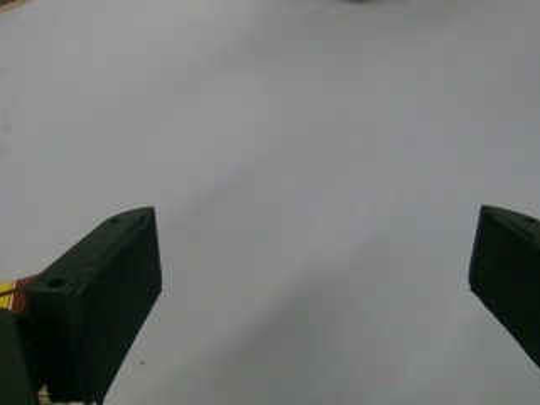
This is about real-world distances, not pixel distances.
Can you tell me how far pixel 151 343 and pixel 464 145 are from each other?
171 mm

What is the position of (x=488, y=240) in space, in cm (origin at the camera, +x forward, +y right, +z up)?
(8.8, 5.3, -0.9)

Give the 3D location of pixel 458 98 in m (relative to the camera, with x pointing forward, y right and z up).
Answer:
(0.197, 0.103, 0.057)

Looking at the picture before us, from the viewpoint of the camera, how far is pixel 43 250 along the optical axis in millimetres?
177

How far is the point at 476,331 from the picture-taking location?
0.438ft

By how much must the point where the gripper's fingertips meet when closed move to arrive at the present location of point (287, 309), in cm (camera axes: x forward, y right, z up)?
(3.5, -0.5, -3.7)

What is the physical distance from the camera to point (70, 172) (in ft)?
0.668

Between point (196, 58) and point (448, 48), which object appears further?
point (196, 58)

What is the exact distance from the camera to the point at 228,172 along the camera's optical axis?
0.189 metres

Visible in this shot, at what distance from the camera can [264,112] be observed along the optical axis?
21.0cm

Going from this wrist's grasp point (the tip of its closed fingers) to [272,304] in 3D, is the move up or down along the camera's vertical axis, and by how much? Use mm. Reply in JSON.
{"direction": "down", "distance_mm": 35}

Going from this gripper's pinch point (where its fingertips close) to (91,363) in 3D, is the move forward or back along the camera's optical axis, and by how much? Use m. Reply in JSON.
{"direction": "back", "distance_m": 0.045}

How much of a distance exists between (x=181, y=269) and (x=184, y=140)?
0.256 feet

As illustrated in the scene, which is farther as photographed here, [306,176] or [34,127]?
[34,127]

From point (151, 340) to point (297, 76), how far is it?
166mm

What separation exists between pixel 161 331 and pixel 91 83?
182 mm

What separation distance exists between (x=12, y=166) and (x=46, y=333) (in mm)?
191

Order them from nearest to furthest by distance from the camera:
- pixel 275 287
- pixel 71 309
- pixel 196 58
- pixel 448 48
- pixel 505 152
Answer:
pixel 71 309 < pixel 275 287 < pixel 505 152 < pixel 448 48 < pixel 196 58

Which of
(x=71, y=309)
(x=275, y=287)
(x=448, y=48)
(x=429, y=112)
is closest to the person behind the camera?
(x=71, y=309)

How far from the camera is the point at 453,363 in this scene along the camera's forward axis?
5.07 inches

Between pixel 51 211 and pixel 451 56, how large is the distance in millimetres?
242

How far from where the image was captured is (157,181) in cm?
19.2

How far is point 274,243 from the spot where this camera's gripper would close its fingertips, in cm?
5.4

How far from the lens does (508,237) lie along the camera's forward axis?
8.1 cm

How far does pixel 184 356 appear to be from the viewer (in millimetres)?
142

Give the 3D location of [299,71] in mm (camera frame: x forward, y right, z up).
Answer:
(226, 18, 81)

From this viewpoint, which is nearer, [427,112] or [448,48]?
[427,112]
